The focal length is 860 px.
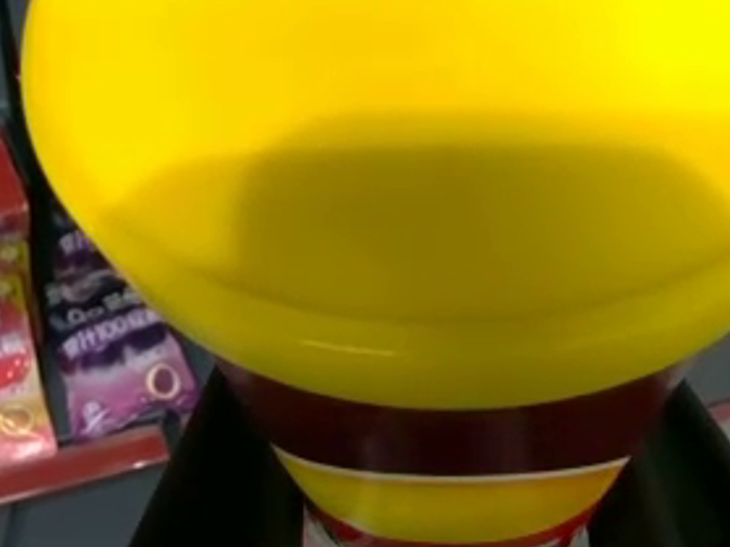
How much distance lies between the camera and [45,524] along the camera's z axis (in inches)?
41.85

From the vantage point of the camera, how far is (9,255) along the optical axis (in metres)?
0.773

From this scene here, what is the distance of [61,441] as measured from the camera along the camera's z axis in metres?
0.717

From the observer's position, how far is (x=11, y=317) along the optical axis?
2.398 ft

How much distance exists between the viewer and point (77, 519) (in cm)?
108.1

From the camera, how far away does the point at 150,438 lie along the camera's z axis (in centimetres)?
73.0
